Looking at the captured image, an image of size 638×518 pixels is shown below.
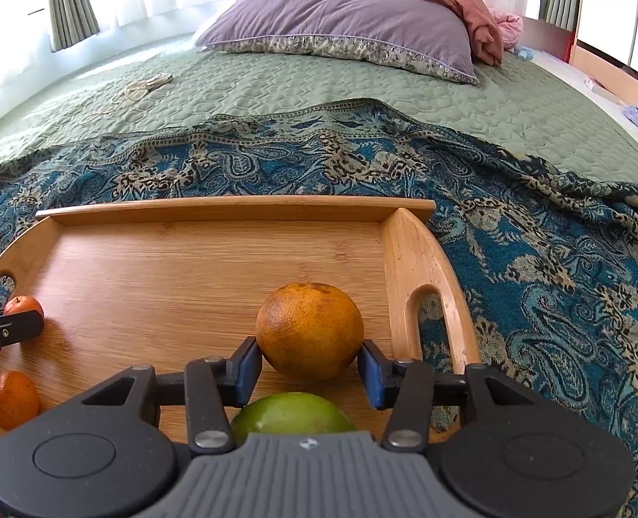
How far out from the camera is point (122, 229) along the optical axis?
0.247 metres

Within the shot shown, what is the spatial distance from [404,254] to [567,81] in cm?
95.7

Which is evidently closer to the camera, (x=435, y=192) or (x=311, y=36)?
(x=435, y=192)

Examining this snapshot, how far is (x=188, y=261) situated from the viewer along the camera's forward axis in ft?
0.726

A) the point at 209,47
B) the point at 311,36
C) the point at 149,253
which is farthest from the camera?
the point at 209,47

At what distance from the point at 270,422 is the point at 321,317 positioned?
43 millimetres

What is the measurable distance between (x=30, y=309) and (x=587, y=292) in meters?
0.421

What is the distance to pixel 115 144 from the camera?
0.380 meters

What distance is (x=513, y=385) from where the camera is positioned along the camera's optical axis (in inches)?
2.89

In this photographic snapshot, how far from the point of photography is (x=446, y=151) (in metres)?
0.320

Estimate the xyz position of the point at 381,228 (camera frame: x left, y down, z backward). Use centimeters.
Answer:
(-4.5, -2.3, -23.9)

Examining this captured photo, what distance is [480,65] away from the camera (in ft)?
2.068

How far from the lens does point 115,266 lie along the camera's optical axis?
0.721 ft

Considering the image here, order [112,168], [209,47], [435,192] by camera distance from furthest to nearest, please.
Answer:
[209,47] > [112,168] > [435,192]

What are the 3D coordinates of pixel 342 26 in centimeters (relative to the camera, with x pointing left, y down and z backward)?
(-5.2, -48.2, -56.3)

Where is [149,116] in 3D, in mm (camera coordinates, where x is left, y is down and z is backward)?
(273, -233, -451)

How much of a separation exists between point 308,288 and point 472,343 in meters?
0.083

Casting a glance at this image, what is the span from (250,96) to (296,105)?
0.299 ft

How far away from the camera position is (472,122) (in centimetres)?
40.6

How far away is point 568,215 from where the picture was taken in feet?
0.854

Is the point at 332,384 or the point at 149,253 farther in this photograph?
the point at 149,253

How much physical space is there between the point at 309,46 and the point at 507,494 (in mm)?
766

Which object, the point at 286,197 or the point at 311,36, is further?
the point at 311,36
